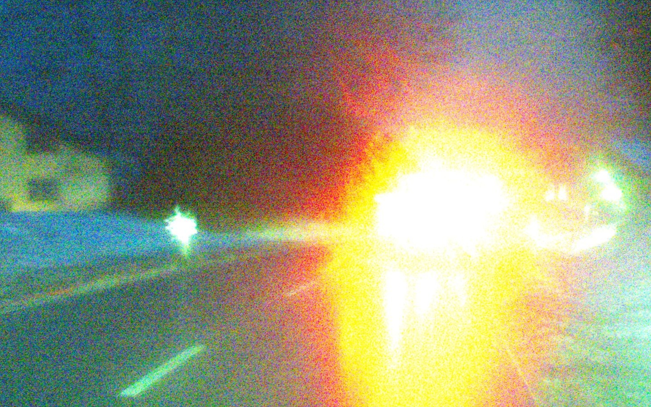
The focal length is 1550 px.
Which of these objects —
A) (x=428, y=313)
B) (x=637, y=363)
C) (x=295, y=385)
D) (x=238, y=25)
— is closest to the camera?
(x=295, y=385)

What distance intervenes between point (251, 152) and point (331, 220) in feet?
36.7

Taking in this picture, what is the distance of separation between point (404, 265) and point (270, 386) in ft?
70.5

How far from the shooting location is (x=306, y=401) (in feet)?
38.2

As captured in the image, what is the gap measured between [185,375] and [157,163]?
3887cm

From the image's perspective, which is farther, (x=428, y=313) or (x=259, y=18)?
(x=259, y=18)

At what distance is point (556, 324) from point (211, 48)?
36565 mm

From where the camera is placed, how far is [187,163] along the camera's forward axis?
51.9 metres

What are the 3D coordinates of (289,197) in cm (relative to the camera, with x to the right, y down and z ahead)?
(-137, -22, 5967)

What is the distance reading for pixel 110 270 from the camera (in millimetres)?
27594

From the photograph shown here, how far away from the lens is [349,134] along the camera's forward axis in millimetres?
66948

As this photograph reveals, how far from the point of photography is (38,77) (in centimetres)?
6015

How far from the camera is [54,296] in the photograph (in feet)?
71.9

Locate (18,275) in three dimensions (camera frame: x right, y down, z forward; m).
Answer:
(-4.96, 1.15, 25.17)

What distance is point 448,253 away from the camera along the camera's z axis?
33451mm

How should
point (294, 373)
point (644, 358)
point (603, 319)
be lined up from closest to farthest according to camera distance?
point (294, 373), point (644, 358), point (603, 319)

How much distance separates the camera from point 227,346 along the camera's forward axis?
15254mm

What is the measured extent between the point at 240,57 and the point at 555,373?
129ft

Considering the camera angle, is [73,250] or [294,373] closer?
[294,373]

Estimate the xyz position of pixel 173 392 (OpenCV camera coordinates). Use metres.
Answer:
(-1.18, 1.47, 12.13)

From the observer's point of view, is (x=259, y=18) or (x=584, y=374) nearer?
(x=584, y=374)

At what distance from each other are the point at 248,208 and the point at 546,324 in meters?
35.2

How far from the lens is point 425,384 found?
12.9 metres
